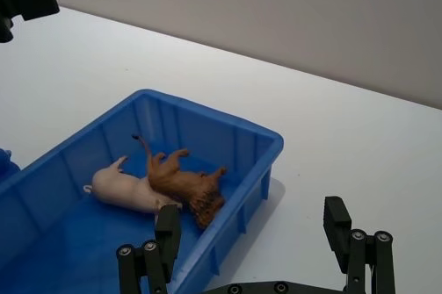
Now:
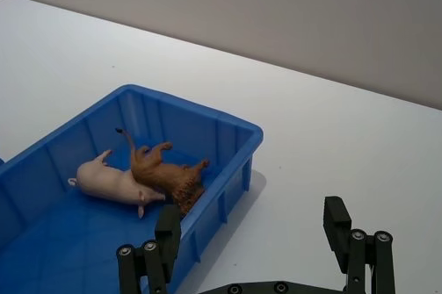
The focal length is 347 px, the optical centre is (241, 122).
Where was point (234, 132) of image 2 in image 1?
[253, 139]
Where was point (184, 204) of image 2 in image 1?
[203, 214]
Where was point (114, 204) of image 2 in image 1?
[130, 212]
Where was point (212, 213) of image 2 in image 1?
[231, 224]
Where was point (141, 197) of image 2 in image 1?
[157, 205]
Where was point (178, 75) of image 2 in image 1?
[193, 78]
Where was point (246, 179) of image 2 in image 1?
[265, 187]
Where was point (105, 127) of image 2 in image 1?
[120, 133]
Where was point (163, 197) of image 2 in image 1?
[180, 206]
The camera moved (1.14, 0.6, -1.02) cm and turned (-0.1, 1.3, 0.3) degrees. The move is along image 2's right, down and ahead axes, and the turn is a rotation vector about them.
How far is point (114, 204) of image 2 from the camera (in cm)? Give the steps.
Match in image 1: (130, 212)
Lens distortion: small
Corrected for the turn = (130, 212) rotated by (0.1, -1.3, -0.3) degrees = (122, 213)
Parallax in y = 213 − 204 = 9 px, too small to triangulate
Estimated depth ≈ 34.9 cm
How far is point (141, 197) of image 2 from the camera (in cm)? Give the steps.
Match in image 1: (157, 205)
Lens distortion: small
Corrected for the turn = (157, 205) rotated by (0.1, -1.3, -0.3) degrees = (149, 205)
Parallax in x = 149 − 141 = 8 px, too small to triangulate
Estimated depth ≈ 33.2 cm
